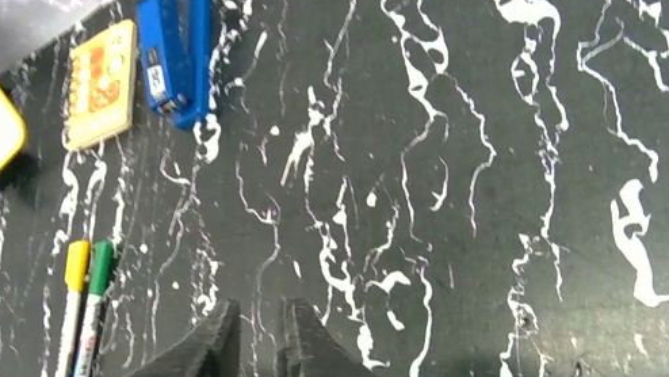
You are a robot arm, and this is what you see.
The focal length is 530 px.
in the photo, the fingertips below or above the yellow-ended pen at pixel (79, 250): Below.
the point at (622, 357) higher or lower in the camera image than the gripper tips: Lower.
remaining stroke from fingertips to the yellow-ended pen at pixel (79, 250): 19.5 cm.
